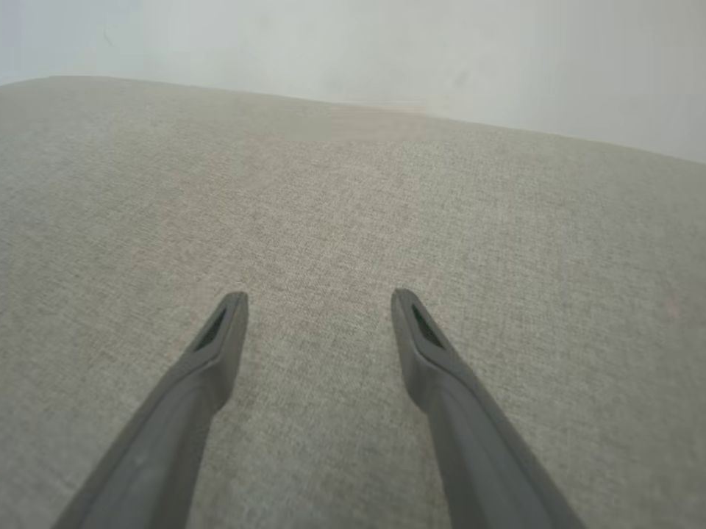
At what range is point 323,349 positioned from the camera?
11.0cm

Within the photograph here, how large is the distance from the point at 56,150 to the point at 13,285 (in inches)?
4.88

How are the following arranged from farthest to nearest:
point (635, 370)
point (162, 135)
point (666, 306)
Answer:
point (162, 135) > point (666, 306) > point (635, 370)

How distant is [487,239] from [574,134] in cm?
36.8

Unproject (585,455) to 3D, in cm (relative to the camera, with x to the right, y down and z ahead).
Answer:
(5.9, 4.9, 8.9)

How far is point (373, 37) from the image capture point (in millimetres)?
449

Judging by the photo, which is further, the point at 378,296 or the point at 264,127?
the point at 264,127

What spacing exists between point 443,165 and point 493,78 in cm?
29.3

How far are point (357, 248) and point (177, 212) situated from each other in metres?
0.085

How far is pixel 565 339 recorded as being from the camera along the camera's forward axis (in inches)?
4.54

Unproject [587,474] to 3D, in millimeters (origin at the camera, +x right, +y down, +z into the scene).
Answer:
(58, 52, 86)

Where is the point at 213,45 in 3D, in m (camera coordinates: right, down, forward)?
(-0.201, -0.316, 0.524)

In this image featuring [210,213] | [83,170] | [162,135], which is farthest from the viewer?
[162,135]

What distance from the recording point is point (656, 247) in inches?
6.13

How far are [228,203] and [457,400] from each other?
0.136 m

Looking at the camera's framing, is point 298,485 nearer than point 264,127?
Yes

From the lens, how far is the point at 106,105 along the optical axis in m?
0.279

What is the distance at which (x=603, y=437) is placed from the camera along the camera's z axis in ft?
0.304

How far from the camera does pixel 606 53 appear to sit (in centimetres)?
38.1

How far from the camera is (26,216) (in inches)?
6.25

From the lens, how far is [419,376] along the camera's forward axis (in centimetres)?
8.4

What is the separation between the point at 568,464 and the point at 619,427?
0.020 metres

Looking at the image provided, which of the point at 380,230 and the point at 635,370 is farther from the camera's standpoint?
the point at 380,230
